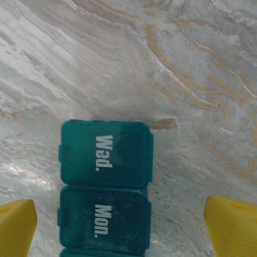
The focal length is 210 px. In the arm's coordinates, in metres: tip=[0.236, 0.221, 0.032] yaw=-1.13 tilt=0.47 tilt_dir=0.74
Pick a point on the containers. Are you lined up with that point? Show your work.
Containers: pixel (105, 176)
Spot straight below the gripper: (120, 208)
Error right in the image ≈ -0.005 m
Error up in the image ≈ 0.015 m
Image right, in the arm's axes = (cos(yaw), sin(yaw)) = (cos(-1.13), sin(-1.13)) = (0.427, -0.904)
Image up, in the arm's axes = (-sin(yaw), cos(yaw)) = (0.904, 0.427)
Move = error right · image right + error up · image up = -0.005 · (0.427, -0.904) + 0.015 · (0.904, 0.427) = (0.011, 0.011) m
New position = tip + move = (0.236, 0.221) + (0.011, 0.011) = (0.247, 0.232) m
Distance to move = √(0.011² + 0.011²) = 0.016 m
Lined up (within 0.02 m)? 0.016 < 0.02, so yes
